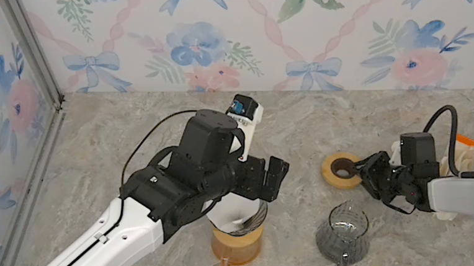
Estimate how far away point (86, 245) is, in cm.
48.1
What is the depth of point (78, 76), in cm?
121.9
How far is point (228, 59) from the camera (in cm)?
118.1
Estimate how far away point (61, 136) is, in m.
1.163
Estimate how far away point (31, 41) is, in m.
1.097
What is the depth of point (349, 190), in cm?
104.3
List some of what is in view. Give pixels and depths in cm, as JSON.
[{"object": "orange glass carafe", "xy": [229, 250], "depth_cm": 87.9}, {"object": "grey glass carafe", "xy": [344, 240], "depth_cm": 88.1}]
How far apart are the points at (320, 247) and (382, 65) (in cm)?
53.0
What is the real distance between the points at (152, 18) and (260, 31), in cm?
25.6
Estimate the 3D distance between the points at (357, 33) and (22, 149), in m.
0.854
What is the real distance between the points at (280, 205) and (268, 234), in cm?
7.7
